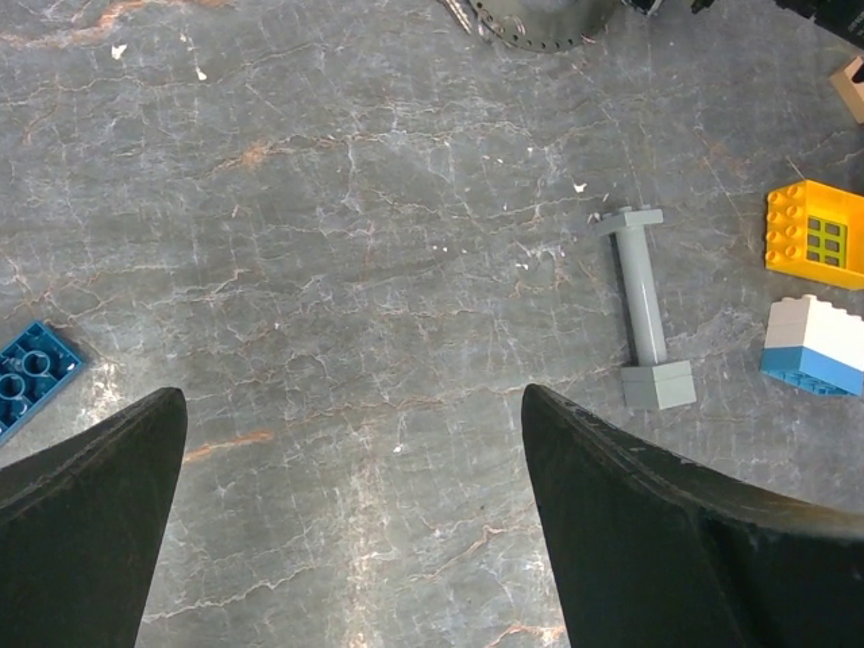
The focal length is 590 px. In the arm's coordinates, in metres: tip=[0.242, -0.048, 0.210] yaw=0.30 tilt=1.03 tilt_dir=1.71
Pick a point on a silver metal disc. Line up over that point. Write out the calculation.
Silver metal disc: pixel (533, 27)
Where the gripper would land: (263, 399)
Gap right in the image ≈ 0.189 m
Gap up in the image ≈ 0.265 m
Image right, in the arm's axes = (cos(yaw), sin(yaw)) = (cos(0.30), sin(0.30)) = (0.955, 0.296)
Image up, in the arm's axes = (-sin(yaw), cos(yaw)) = (-0.296, 0.955)
Move = gap right * image right + gap up * image up = 0.189 * (0.955, 0.296) + 0.265 * (-0.296, 0.955) = (0.102, 0.309) m
Goal = tip + move = (0.242, -0.048) + (0.102, 0.309) = (0.344, 0.261) m
Length of the move = sqrt(0.102^2 + 0.309^2) = 0.325 m
Lined up before the move (within 0.02 m)? 0.325 >= 0.02, so no
